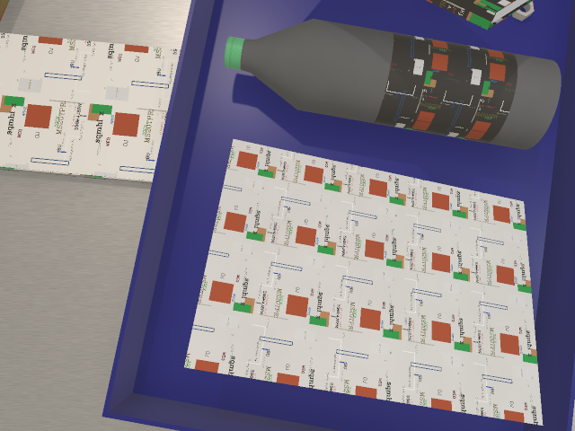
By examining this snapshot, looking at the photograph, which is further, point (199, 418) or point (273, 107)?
point (273, 107)

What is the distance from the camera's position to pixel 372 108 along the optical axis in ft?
1.531

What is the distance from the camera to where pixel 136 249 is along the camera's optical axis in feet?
1.689

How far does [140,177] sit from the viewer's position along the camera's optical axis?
51.1 centimetres

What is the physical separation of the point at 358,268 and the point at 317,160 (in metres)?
0.112

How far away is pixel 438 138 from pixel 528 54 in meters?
0.140

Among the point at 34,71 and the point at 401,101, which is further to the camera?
the point at 34,71

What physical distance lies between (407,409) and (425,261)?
15.9 cm

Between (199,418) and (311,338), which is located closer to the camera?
(311,338)

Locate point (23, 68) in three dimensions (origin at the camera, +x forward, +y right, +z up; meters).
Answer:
(0.524, -0.280, 0.156)

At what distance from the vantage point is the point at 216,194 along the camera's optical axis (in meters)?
0.520

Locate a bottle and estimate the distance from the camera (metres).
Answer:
[405, 81], 0.448 metres

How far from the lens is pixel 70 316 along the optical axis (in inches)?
19.91

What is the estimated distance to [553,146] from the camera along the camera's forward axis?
1.739 feet

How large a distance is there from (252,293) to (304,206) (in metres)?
0.094

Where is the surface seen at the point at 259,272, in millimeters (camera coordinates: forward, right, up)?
(416, -24, -48)

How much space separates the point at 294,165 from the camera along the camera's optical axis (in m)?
0.465

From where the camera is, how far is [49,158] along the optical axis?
513 mm
